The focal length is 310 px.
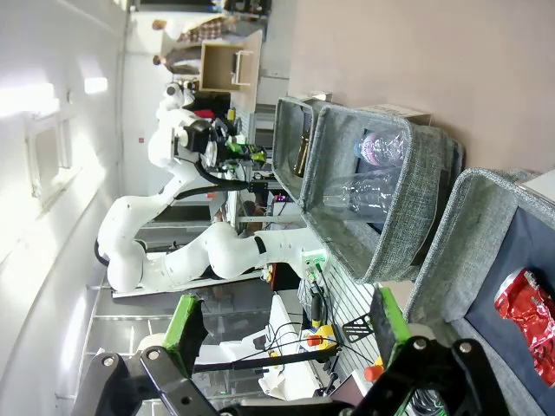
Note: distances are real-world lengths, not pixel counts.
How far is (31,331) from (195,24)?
4778 millimetres

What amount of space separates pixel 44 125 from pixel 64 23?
110.7 centimetres

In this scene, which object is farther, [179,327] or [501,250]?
[501,250]

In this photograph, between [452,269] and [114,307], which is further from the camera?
[114,307]

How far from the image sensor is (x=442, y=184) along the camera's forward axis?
1.142 ft

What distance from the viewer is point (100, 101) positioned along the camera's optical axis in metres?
3.547

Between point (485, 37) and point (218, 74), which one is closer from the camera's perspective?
point (485, 37)

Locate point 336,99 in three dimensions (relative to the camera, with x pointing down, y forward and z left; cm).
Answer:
(-26.5, 68.7, -13.6)

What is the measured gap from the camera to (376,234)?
1.722ft

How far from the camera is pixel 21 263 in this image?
1.915 metres

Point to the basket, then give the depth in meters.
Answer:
[457, 200], 0.280 meters

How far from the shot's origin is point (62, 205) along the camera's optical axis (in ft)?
8.925

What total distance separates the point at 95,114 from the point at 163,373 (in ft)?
14.117

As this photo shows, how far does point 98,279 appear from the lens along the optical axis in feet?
12.445

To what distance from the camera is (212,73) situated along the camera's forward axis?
2337 mm

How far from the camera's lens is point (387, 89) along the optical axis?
505 millimetres

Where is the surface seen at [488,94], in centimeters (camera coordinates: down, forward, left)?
(-14.4, 30.2, -25.5)

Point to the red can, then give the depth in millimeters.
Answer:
(525, 313), 222 millimeters

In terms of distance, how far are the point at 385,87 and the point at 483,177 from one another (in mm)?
314
